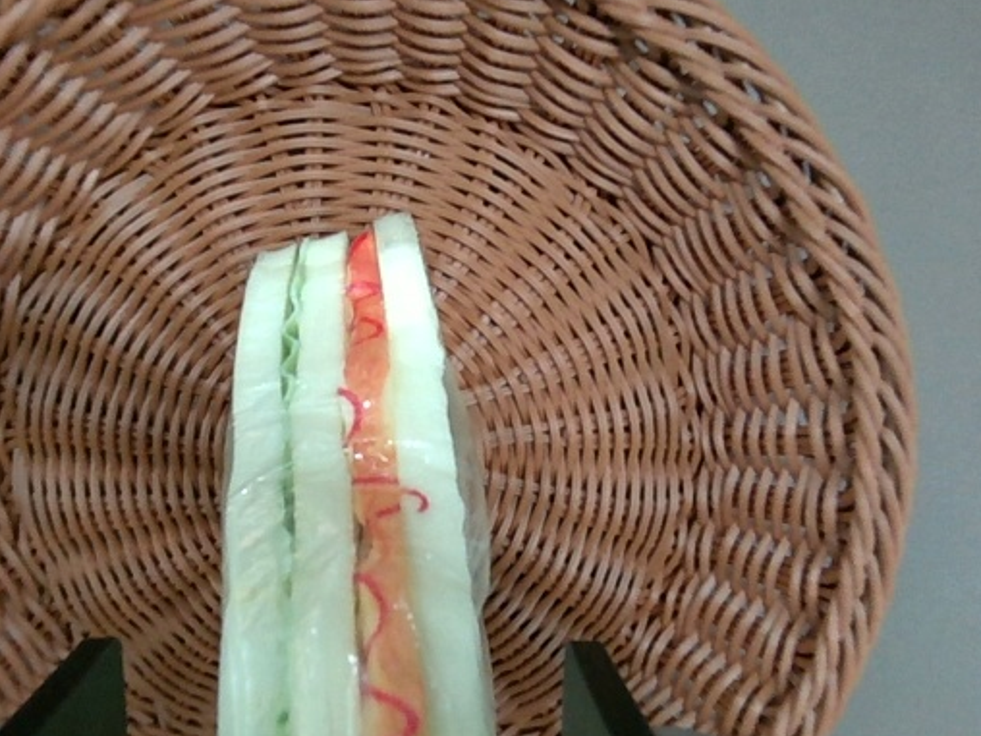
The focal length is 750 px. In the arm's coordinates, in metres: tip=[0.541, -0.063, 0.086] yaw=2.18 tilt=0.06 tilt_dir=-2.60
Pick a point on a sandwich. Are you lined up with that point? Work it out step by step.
Sandwich: at (354, 557)
Going straight down, the gripper lands at: (349, 651)
Error right in the image ≈ 0.002 m
Error up in the image ≈ 0.026 m
Image right, in the arm's axes = (cos(yaw), sin(yaw)) = (cos(2.18), sin(2.18)) = (-0.572, 0.820)
Image up, in the arm's axes = (-sin(yaw), cos(yaw)) = (-0.820, -0.572)
Move = error right * image right + error up * image up = 0.002 * (-0.572, 0.820) + 0.026 * (-0.820, -0.572) = (-0.022, -0.013) m
Goal = tip + move = (0.541, -0.063) + (-0.022, -0.013) = (0.519, -0.076) m
Distance to move = sqrt((-0.022)^2 + (-0.013)^2) = 0.026 m
Lined up (within 0.02 m)? 0.026 >= 0.02, so no
